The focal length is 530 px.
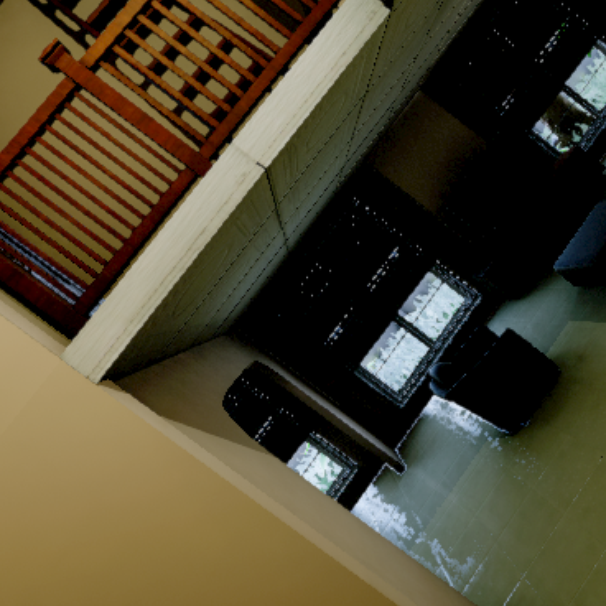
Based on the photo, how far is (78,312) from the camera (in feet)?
8.98

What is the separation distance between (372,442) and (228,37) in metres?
5.25

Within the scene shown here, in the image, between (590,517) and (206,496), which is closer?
(206,496)

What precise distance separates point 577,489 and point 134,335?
10.1ft

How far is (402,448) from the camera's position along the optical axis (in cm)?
719

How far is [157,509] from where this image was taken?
248 centimetres

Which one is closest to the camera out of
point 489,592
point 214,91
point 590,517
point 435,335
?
point 590,517

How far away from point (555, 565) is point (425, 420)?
376cm

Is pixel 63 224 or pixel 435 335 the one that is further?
pixel 435 335

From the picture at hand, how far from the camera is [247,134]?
2.47m

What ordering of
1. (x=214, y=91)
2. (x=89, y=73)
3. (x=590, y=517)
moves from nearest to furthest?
(x=89, y=73) < (x=590, y=517) < (x=214, y=91)

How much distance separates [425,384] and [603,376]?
11.4 feet

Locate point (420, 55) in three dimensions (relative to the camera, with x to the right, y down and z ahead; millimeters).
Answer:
(1134, -2368, 4794)

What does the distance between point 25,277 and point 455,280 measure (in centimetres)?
587

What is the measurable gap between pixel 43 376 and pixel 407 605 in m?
1.98

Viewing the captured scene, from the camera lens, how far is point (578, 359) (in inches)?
179

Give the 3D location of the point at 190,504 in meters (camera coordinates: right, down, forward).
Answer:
(-0.49, 0.89, 2.48)

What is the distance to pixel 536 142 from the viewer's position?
7.37m

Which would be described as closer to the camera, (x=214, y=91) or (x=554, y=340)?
(x=214, y=91)

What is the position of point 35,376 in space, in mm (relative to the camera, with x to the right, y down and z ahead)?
(-1167, 313, 2474)

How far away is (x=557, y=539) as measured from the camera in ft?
11.3

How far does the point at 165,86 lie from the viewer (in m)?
2.75

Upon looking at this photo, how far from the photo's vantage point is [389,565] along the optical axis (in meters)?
3.02
